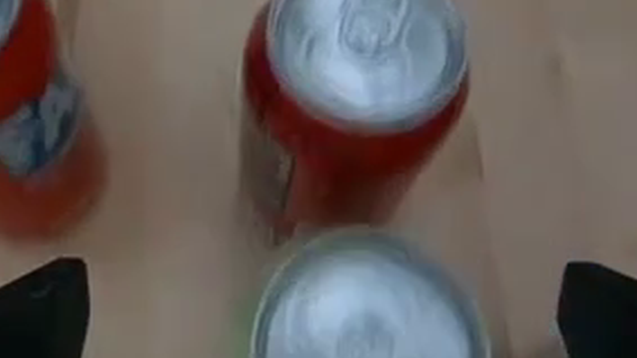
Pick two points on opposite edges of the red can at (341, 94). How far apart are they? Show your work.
Real size ≈ 6.0 cm
Endpoints: (244, 94), (464, 94)
Apparent size = 464 - 244 = 220 px
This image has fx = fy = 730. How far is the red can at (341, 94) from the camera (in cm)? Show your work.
Depth = focal length × real size / apparent size = 730 × 6.0 / 220 = 19.9 cm
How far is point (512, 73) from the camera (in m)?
0.333
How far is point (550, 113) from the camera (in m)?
0.326
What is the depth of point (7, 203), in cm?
24.7
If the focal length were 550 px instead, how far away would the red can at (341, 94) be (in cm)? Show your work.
Depth = focal length × real size / apparent size = 550 × 6.0 / 220 = 15.0 cm
